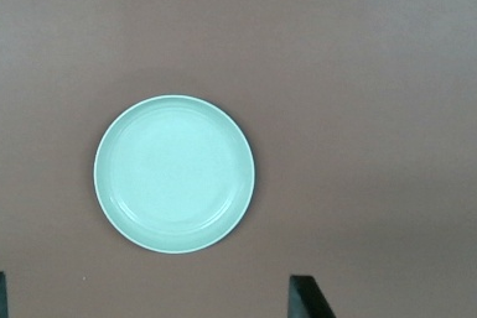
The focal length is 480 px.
**Question:** For my lab report, what is the width of the green plate?
**Answer:** 20.0 centimeters

**Question:** How far back from the lens is the green plate?
**Answer:** 61.2 centimeters

